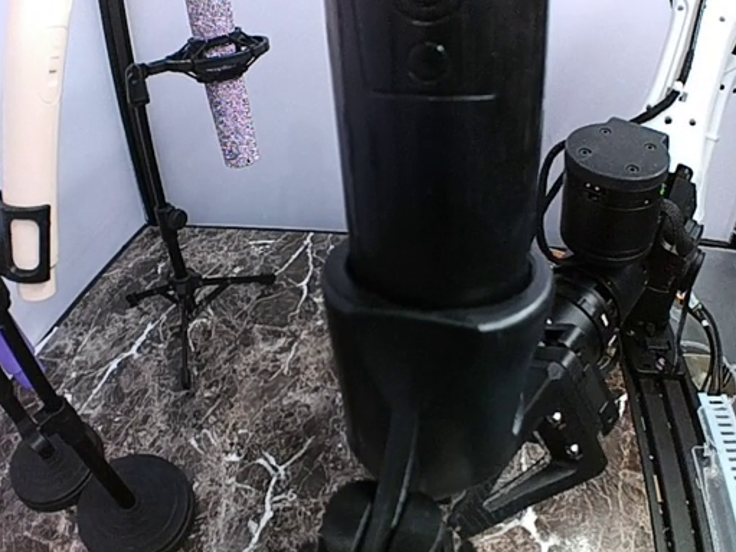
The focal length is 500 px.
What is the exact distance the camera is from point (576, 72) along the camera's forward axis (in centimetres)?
59.7

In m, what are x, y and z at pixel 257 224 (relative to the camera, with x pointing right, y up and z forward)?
(-0.193, 0.091, 0.844)

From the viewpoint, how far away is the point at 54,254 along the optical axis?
0.773 feet

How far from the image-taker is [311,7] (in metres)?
0.615

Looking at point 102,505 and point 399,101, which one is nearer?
point 399,101

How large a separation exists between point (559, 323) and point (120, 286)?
0.615 m

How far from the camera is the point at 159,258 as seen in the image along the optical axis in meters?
0.699

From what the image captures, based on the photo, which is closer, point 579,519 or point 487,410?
point 487,410

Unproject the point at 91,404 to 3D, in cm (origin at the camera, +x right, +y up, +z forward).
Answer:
(-30.3, -13.7, 47.0)

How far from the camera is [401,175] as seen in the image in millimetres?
69

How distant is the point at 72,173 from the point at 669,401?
0.816 metres

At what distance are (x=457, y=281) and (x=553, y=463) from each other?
16.9cm

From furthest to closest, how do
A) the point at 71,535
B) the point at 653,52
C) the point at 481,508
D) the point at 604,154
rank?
the point at 653,52
the point at 71,535
the point at 604,154
the point at 481,508

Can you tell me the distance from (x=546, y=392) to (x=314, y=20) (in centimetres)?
61.3

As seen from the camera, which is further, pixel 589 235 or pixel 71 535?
pixel 71 535

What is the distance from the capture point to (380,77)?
2.50 inches

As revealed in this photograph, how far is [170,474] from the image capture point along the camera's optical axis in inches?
15.25

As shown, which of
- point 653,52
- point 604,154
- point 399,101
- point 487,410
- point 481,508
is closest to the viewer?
point 399,101

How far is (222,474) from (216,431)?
0.169 ft

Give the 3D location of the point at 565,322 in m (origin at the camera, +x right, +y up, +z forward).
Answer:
(0.100, -0.023, 0.236)

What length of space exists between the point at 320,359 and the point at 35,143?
375mm

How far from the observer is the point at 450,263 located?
7.4cm

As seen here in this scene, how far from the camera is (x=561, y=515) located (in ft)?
1.169
